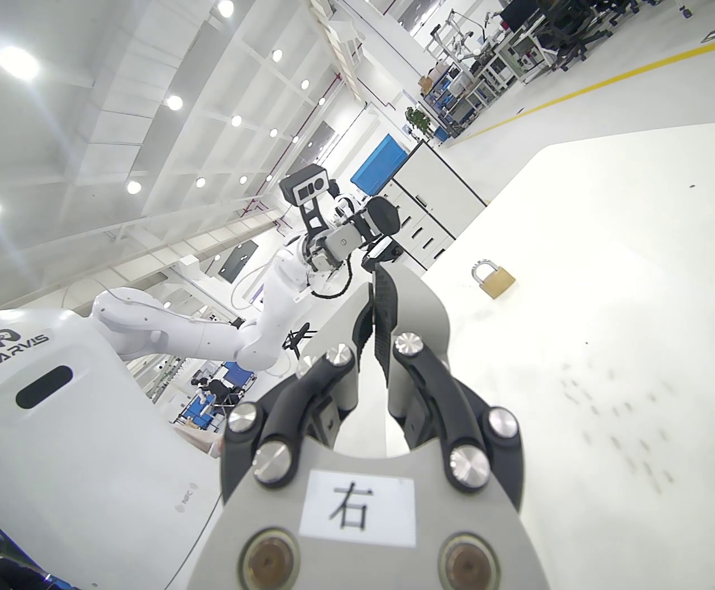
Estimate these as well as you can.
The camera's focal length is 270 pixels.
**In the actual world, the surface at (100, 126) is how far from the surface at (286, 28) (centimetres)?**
303.5 cm

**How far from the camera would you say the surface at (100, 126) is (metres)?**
2.725 m

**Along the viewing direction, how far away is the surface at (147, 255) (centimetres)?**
465.6 cm

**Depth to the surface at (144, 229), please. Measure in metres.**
4.379 m

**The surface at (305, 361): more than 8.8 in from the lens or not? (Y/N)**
N

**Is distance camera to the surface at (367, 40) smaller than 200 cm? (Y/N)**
N

